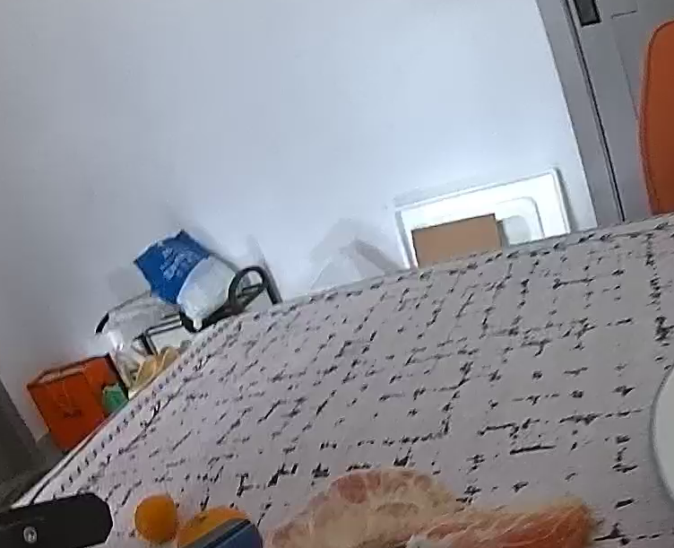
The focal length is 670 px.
| closest between point (207, 375) and point (90, 39) | point (207, 375) |
| point (307, 511)-point (315, 311) closer to camera | point (307, 511) |
| point (280, 268) observed depth (m) | 2.12 |
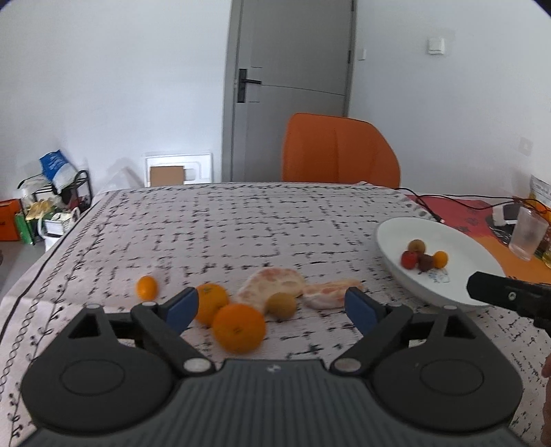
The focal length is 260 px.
| closest between point (214, 43) and point (457, 109) | point (457, 109) |
| point (125, 57)-point (433, 196) closer to camera | point (433, 196) |
| point (132, 239) observed depth (m) | 0.32 |
